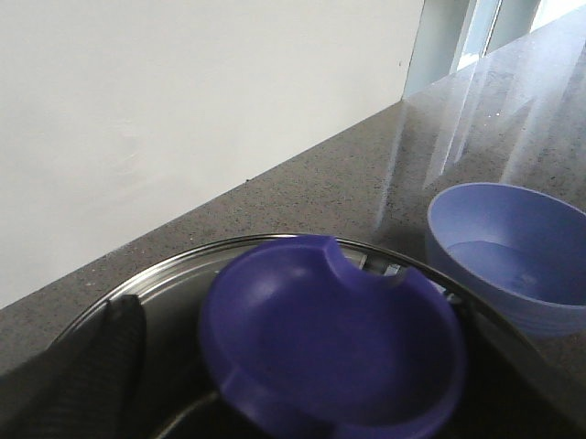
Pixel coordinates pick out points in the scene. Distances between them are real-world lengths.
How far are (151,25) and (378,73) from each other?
14.78 inches

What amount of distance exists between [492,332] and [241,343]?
0.178ft

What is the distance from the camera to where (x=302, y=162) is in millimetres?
544

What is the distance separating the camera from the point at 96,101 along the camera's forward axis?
321 mm

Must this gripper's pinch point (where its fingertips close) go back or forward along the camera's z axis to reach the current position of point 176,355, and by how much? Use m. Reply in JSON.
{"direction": "forward", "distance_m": 0.073}

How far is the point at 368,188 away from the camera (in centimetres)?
51.4

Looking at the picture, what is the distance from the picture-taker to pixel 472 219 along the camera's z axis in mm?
412

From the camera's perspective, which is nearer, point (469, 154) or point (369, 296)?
point (369, 296)

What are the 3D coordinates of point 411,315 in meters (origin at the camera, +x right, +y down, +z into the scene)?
(0.028, 0.027, 0.108)

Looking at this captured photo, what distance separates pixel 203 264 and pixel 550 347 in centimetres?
29.8

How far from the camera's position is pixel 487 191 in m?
0.407

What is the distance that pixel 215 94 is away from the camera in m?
0.405

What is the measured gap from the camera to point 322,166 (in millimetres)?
541

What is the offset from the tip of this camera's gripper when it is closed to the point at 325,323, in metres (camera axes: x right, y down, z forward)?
(0.008, -0.003, -0.005)

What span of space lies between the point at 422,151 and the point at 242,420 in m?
0.485

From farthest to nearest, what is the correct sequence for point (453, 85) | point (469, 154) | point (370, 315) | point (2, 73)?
point (453, 85)
point (469, 154)
point (2, 73)
point (370, 315)

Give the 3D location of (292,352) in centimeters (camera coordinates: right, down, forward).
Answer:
(0.0, 3.5, 10.4)

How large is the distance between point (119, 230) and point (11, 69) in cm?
15.8

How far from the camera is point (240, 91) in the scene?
42.8 centimetres

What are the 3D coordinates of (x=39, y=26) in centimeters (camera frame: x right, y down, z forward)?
(-15.2, -10.5, 27.3)

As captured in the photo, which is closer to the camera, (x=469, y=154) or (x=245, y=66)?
(x=245, y=66)

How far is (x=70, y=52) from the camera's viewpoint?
293mm

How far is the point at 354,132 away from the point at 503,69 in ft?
1.530

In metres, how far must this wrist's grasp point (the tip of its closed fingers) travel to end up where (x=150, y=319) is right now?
0.090

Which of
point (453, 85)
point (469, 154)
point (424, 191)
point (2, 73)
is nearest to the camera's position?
point (2, 73)

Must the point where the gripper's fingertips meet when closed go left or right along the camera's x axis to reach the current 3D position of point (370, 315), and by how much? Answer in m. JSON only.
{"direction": "right", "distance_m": 0.019}

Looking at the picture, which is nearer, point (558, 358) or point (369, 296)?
point (369, 296)
